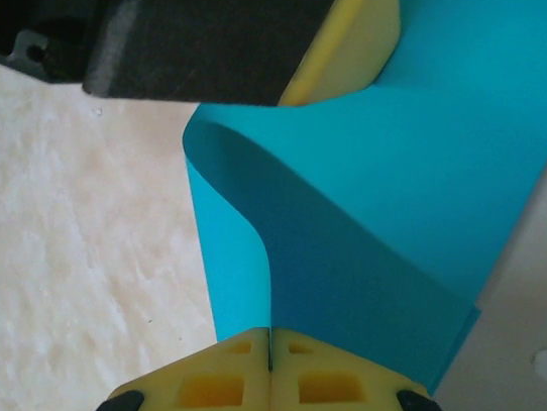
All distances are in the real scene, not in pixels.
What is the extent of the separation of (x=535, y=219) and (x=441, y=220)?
1.9 cm

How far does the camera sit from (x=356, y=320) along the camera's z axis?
0.10 metres

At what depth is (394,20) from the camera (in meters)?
0.09

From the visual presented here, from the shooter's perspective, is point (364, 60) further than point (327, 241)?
No

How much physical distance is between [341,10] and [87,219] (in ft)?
0.49

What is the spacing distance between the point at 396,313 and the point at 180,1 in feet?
0.28

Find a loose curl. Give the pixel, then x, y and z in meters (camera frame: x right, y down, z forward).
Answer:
(397, 205), at (0.031, 0.000, 0.101)

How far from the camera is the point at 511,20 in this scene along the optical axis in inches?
3.45

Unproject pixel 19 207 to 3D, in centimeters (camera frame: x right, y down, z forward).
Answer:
(-13.7, 0.1, 21.0)

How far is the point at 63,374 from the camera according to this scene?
0.18 metres

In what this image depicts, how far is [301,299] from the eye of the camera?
113mm

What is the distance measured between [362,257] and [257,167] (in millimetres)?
43

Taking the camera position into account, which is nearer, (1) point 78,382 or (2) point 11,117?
(1) point 78,382

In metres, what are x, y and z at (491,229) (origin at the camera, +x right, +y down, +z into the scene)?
(0.049, 0.005, 0.089)

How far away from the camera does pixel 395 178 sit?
0.10 meters

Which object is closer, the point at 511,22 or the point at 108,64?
the point at 108,64

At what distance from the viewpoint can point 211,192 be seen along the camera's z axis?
0.430 ft

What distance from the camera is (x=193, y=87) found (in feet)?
0.23
